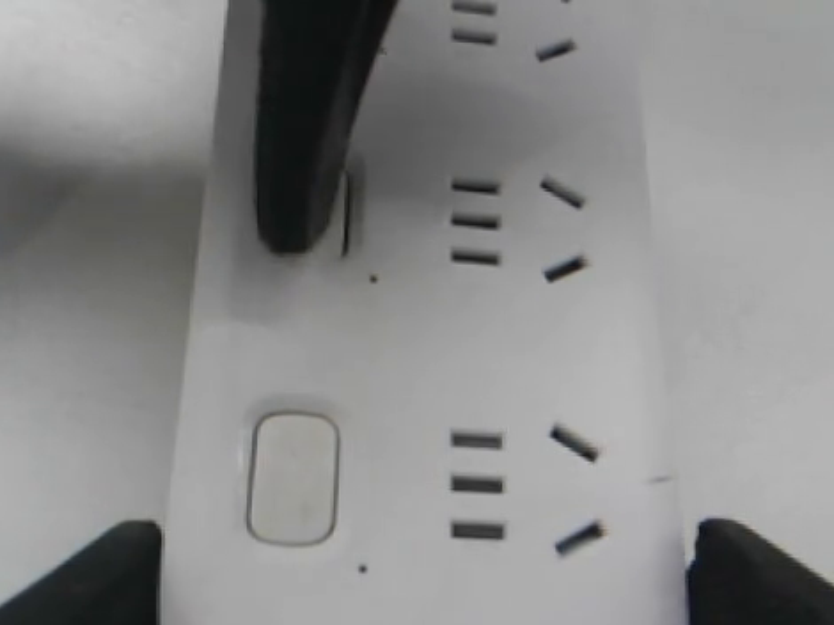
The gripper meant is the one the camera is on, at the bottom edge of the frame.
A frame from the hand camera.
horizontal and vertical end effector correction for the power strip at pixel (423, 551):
2 mm left; 11 mm up.
